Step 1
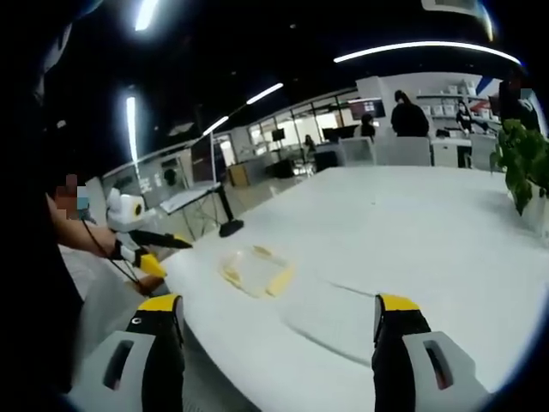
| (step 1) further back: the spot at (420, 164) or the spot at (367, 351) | spot at (420, 164) |
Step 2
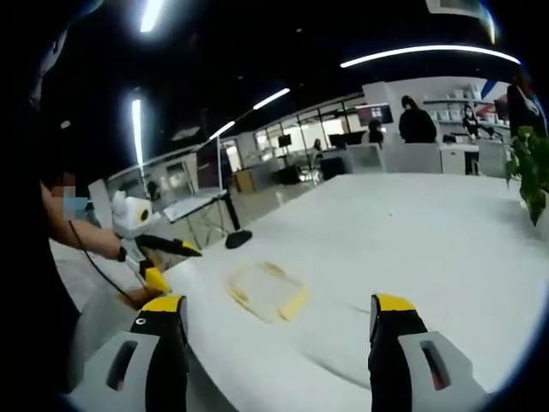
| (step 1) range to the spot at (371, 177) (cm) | 80.9 |
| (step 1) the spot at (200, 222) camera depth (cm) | 109.4 |
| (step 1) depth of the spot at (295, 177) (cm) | 462.3 |
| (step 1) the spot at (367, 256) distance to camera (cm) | 33.5 |
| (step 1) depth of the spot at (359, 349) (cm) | 16.8 |
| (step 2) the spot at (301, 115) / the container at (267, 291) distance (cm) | 528.4 |
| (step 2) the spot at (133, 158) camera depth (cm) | 391.1 |
